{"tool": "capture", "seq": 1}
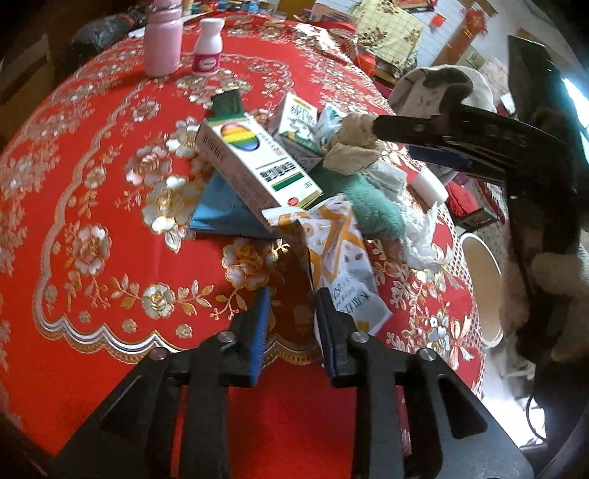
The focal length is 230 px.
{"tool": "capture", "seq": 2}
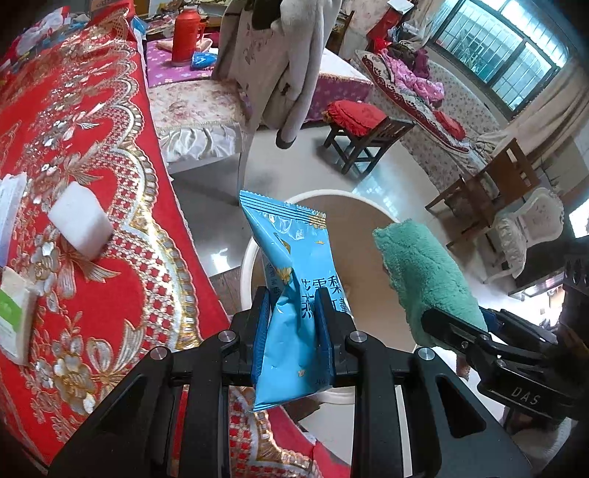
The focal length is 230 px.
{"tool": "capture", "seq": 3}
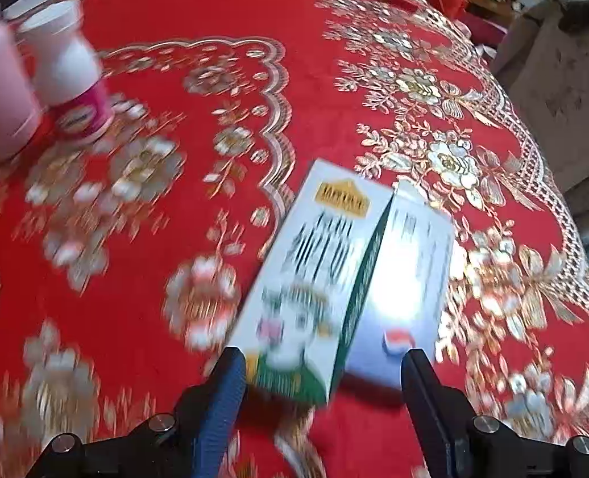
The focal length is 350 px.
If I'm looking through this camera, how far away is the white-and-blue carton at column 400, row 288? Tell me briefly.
173 millimeters.
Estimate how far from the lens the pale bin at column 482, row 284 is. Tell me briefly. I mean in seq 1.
I'd estimate 440 millimeters.
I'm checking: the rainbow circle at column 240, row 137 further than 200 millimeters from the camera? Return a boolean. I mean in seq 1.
False
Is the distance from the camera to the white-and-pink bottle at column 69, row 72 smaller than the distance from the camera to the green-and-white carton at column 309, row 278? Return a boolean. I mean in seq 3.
False
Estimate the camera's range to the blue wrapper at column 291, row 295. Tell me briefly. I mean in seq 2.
Roughly 107 millimeters.
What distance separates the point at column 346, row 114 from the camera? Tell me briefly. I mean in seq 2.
That's 1083 millimeters.
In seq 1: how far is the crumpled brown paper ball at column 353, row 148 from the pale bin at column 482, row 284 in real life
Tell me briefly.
It's about 570 millimeters.
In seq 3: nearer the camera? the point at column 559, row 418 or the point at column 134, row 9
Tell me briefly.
The point at column 559, row 418.
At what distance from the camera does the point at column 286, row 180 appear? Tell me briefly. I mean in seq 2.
Somewhere near 1214 millimeters.
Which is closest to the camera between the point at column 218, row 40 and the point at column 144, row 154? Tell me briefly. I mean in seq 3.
It looks like the point at column 144, row 154 is nearer.
